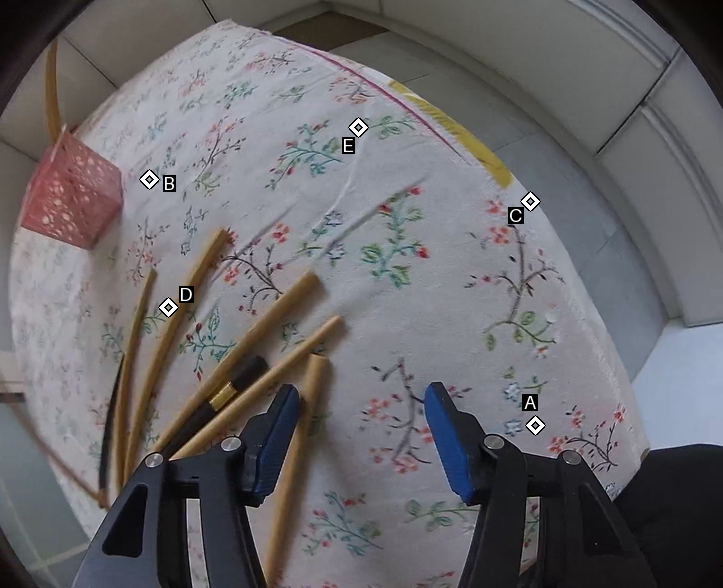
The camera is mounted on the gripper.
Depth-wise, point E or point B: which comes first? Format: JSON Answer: {"result": "point E"}
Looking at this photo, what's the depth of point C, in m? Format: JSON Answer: {"result_m": 0.127}
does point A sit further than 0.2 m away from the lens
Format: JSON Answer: {"result": false}
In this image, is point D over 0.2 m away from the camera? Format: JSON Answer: {"result": false}
